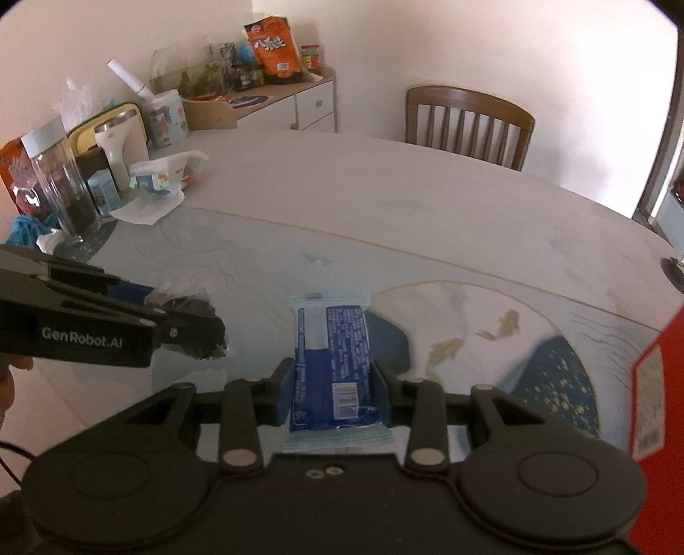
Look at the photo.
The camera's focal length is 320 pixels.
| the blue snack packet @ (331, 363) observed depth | 142 millimetres |
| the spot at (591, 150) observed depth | 786 millimetres |
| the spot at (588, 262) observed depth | 303 millimetres |
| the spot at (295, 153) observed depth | 503 millimetres |
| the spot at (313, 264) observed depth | 309 millimetres |
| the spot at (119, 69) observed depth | 434 millimetres |
